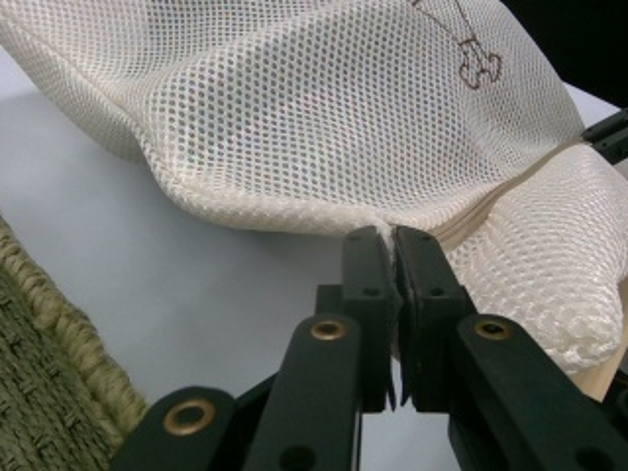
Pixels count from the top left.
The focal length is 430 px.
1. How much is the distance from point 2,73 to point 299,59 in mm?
288 mm
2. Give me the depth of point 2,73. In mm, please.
350 mm
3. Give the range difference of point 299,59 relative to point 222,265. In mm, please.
-64 mm
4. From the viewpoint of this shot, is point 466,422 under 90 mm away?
Yes
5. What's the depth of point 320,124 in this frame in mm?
192 mm
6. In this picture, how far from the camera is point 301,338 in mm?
70 mm
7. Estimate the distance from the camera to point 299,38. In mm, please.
191 mm
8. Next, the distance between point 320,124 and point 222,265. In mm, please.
108 mm
